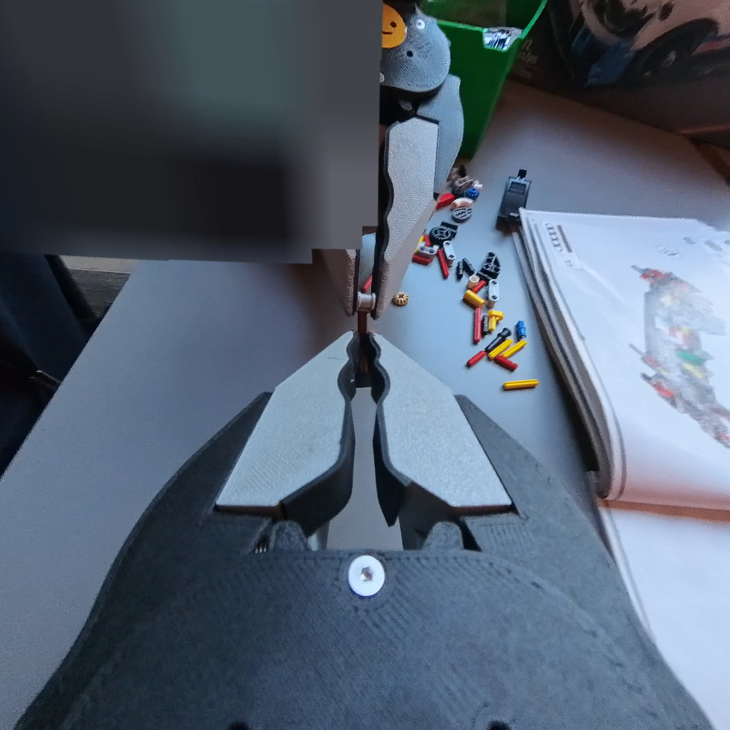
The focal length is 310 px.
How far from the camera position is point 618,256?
26.4 cm

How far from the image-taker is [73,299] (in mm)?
418

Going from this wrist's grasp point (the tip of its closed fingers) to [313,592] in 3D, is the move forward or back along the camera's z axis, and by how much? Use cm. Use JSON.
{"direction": "back", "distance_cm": 10.5}

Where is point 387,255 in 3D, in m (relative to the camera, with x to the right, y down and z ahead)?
(0.010, -0.050, 0.138)

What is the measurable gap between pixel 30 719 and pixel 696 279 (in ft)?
1.304

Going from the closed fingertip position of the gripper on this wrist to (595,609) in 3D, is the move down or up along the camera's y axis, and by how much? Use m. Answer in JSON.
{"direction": "down", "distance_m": 0.053}

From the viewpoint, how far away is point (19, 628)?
0.456ft

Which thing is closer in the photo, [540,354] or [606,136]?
[540,354]

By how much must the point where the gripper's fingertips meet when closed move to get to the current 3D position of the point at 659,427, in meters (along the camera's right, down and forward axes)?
(0.164, 0.049, 0.017)

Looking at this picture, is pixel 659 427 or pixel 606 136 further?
pixel 606 136

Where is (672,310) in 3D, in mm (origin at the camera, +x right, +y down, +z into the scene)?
(232, -41, 231)

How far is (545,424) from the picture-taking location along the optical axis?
19.5cm

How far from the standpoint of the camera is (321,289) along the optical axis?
24.7 cm

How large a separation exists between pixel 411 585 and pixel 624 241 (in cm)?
35.4

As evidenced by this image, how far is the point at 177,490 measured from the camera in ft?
0.219

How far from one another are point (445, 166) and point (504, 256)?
150mm

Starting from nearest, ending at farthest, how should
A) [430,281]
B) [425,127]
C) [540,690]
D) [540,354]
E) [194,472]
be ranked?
[540,690] → [194,472] → [425,127] → [540,354] → [430,281]

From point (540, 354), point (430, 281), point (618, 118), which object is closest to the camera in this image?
point (540, 354)

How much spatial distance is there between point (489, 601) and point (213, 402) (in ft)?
0.621

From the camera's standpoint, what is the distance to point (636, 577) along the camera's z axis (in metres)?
0.152

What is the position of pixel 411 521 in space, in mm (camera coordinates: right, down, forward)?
(11, 37, 72)

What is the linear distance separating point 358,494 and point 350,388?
87 mm

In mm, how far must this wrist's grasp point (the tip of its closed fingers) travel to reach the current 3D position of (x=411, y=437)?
80

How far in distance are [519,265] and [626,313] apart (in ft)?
0.283

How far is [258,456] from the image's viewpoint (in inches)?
2.95

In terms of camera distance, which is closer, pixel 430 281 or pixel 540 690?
pixel 540 690

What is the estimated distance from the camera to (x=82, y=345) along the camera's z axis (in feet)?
0.820
